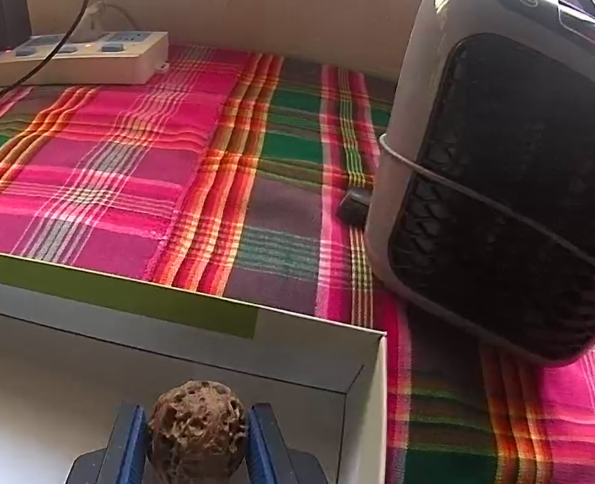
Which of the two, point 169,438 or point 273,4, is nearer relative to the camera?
point 169,438

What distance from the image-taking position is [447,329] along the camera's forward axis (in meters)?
0.176

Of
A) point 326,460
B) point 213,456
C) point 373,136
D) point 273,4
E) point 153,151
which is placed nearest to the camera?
point 213,456

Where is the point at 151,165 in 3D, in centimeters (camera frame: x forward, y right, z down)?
(22.8, -7.8, -4.3)

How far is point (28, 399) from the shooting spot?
117 millimetres

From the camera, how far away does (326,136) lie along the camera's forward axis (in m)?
0.287

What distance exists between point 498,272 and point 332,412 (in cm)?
7.7

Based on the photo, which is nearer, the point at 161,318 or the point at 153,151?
the point at 161,318

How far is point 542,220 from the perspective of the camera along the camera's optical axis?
131 mm

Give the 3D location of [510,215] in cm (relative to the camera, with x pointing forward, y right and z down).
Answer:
(13.5, 7.2, -1.1)

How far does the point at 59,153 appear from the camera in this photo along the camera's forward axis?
0.225 meters

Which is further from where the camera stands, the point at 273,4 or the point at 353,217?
the point at 273,4

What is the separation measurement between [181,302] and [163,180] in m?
0.114

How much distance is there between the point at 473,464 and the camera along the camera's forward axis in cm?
13.3

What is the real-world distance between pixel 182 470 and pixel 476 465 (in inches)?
4.14

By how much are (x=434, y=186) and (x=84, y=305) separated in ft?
0.402

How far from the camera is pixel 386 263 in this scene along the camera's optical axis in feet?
0.549

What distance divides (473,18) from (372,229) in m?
0.090

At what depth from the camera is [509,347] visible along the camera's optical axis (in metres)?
0.160

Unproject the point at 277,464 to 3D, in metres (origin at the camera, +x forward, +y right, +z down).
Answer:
(0.083, -0.002, 0.046)

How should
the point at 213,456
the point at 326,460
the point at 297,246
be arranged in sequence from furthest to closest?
1. the point at 297,246
2. the point at 326,460
3. the point at 213,456

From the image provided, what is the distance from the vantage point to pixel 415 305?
181 millimetres

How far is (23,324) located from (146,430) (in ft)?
0.241
